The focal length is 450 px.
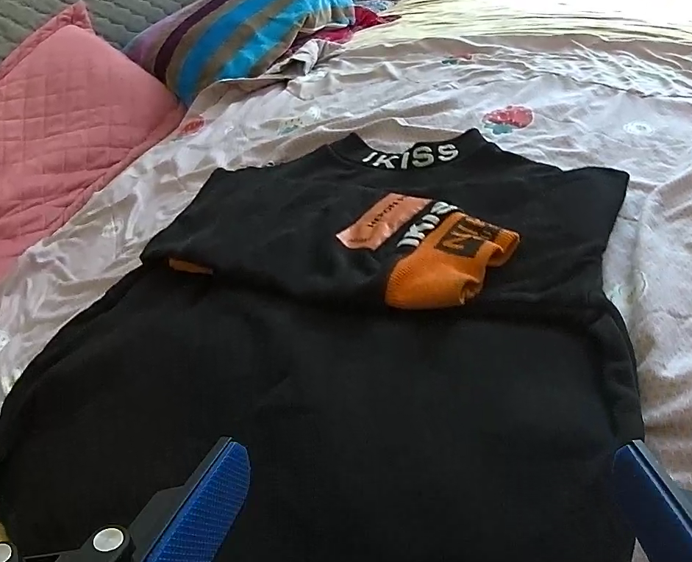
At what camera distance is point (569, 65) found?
0.543 m

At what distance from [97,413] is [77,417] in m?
0.021

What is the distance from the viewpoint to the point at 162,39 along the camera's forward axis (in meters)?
0.850

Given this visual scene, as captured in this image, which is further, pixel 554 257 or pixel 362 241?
pixel 362 241

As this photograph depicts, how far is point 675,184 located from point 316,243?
0.972 ft

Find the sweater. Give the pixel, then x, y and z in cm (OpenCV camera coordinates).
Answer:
[362,426], at (0.6, 6.8, 20.4)

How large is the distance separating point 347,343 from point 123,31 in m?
1.091

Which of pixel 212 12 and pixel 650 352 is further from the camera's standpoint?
pixel 212 12

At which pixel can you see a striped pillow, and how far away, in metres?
(243,21), 0.861 metres

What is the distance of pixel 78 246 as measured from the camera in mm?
531

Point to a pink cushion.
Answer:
(16,153)

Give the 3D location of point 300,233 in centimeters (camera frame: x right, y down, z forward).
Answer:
(-3.5, -3.7, 34.4)

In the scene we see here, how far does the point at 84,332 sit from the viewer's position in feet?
1.071

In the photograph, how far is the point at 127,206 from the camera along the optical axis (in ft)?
1.813

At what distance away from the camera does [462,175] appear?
1.236 ft

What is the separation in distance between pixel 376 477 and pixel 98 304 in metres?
0.296

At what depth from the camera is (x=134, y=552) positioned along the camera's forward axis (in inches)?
2.66

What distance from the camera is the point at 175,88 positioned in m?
0.855

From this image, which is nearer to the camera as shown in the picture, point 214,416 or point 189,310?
point 214,416

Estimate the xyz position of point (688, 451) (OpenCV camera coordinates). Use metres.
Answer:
(0.145, 0.073, 0.143)
